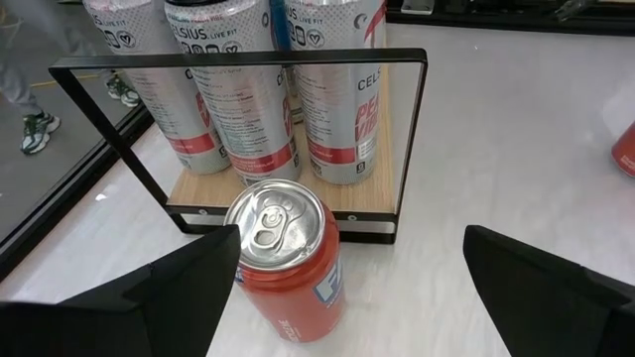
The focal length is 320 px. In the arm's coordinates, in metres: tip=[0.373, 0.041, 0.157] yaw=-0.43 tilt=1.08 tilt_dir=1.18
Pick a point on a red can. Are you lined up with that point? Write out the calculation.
Red can: pixel (290, 266)
Spot straight below the gripper: below the picture
Gap right in the picture ≈ -0.026 m
Gap up in the picture ≈ 0.012 m
Picture right, in the arm's axes = (cos(yaw), sin(yaw)) = (cos(-0.43), sin(-0.43)) = (0.909, -0.417)
Picture up, in the arm's axes = (-sin(yaw), cos(yaw)) = (0.417, 0.909)
Move = gap right × picture right + gap up × picture up = -0.026 × (0.909, -0.417) + 0.012 × (0.417, 0.909) = (-0.019, 0.022) m
Target = tip + move = (0.373, 0.041) + (-0.019, 0.022) = (0.354, 0.063) m
Distance to move = √((-0.019)² + 0.022²) = 0.029 m
Lined up (within 0.02 m)? 0.029 ≥ 0.02, so no
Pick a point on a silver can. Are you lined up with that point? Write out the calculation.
Silver can: pixel (131, 21)
Spot straight below the gripper: below the picture
Gap right in the picture ≈ -0.119 m
Gap up in the picture ≈ 0.134 m
Picture right, in the arm's axes = (cos(yaw), sin(yaw)) = (cos(-0.43), sin(-0.43)) = (0.909, -0.417)
Picture up, in the arm's axes = (-sin(yaw), cos(yaw)) = (0.417, 0.909)
Move = gap right × picture right + gap up × picture up = -0.119 × (0.909, -0.417) + 0.134 × (0.417, 0.909) = (-0.052, 0.171) m
Target = tip + move = (0.373, 0.041) + (-0.052, 0.171) = (0.321, 0.212) m
Distance to move = √((-0.052)² + 0.171²) = 0.179 m
Lined up (within 0.02 m)? 0.179 ≥ 0.02, so no
